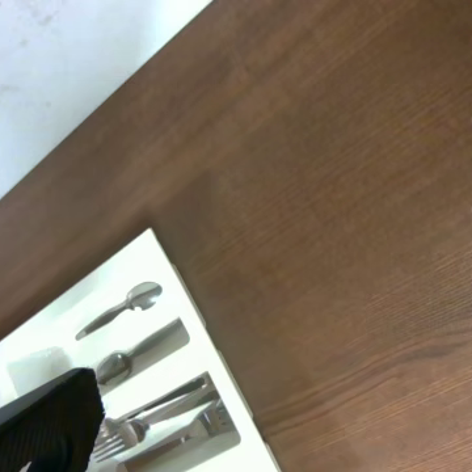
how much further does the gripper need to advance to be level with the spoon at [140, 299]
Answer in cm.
32.1 cm.
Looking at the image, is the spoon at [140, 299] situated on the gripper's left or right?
Left.
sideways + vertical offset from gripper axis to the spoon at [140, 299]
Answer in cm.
Left 17.6 cm, down 18.7 cm.
